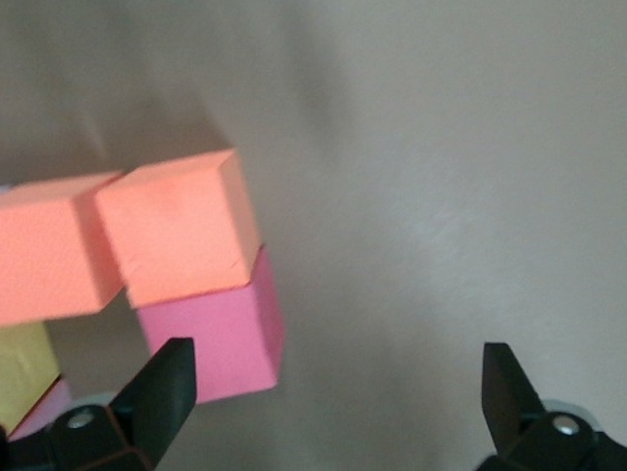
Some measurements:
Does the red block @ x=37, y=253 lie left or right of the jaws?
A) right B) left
B)
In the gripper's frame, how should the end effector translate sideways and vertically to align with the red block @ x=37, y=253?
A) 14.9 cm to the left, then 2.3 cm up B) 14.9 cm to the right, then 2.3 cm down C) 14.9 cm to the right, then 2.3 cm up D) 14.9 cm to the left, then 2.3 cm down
A)
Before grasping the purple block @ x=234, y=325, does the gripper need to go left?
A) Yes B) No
A)
